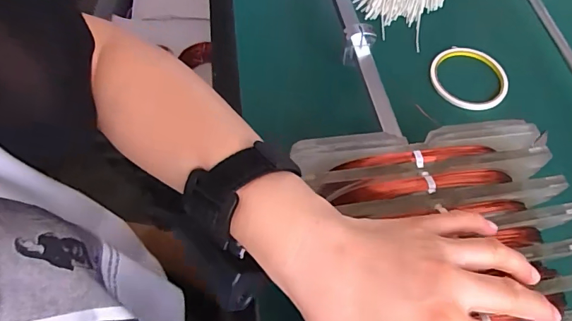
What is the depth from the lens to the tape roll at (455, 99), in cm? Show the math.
Edges: (429, 78), (508, 78)
True size across the line of sight ~ 9.1 cm
Size in the image = 508 - 429 = 79 px
Focal length ~ 430 px
Depth = focal length * true size / size in the image = 430 * 9.1 / 79 = 49.5 cm
